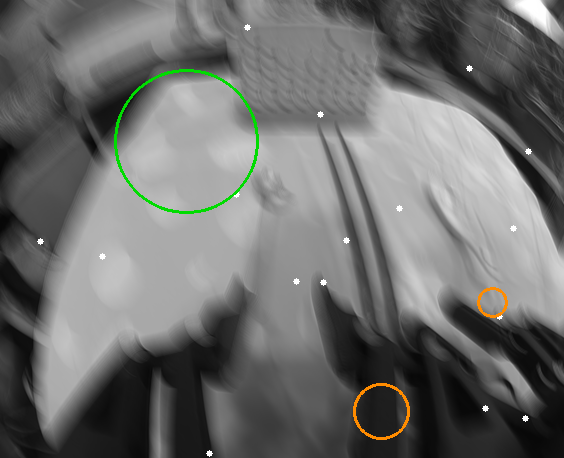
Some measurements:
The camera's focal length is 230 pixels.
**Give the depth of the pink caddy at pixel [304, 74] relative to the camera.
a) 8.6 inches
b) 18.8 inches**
a

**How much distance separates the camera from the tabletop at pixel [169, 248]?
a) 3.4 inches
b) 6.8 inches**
b

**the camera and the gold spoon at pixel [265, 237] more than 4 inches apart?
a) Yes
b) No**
a

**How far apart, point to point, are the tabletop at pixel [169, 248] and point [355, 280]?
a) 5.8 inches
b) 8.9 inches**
a

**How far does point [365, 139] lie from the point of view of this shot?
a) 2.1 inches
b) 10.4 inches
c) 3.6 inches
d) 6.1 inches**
b

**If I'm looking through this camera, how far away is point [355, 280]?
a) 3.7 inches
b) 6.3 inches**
b

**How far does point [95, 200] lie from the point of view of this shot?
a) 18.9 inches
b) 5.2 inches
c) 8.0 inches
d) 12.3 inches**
c

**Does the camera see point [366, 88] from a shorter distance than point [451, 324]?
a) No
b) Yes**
a

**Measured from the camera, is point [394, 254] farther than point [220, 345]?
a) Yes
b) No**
a

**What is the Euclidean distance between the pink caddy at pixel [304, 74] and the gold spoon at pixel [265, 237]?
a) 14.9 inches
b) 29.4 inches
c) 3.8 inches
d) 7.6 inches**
d

